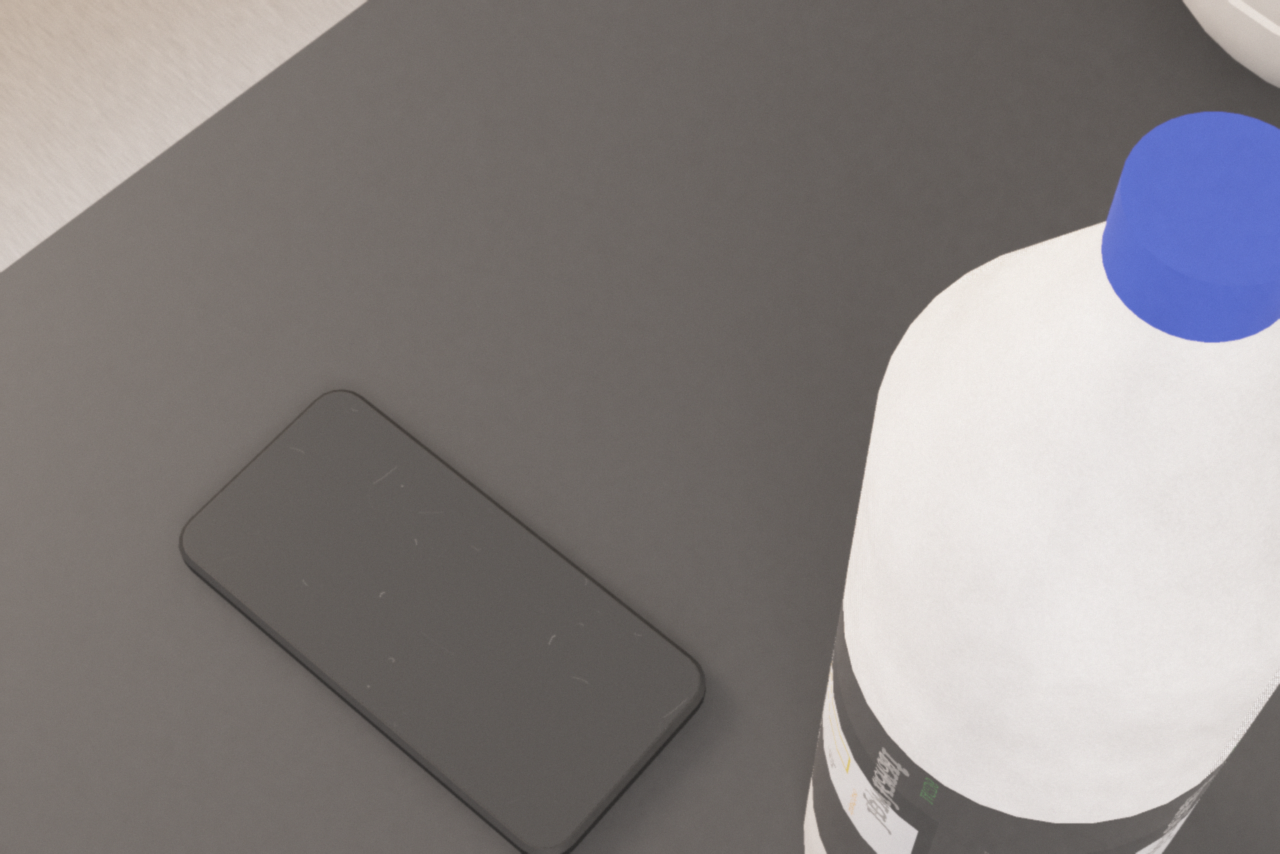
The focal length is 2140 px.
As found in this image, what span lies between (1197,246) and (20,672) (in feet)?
1.343

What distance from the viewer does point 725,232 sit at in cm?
67.5

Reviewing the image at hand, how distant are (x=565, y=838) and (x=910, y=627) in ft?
0.703

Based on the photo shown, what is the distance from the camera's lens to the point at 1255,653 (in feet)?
1.171

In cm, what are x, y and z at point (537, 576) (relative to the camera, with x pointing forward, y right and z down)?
(61.2, -2.9, 4.3)

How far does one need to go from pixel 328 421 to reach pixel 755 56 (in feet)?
0.628

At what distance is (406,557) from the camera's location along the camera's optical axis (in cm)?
61.5

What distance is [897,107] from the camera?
69.6 cm

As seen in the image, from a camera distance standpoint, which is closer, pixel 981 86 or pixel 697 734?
pixel 697 734

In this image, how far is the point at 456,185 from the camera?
685 millimetres

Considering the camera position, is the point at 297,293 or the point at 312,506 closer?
the point at 312,506

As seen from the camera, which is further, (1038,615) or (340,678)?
(340,678)

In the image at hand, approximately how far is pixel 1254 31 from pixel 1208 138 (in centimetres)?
34.6

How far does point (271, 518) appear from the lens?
0.622 metres

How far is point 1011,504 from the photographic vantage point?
1.142 feet

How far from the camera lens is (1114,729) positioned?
1.237ft

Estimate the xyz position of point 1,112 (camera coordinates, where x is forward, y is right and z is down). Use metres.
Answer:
(1.474, -0.439, -0.216)

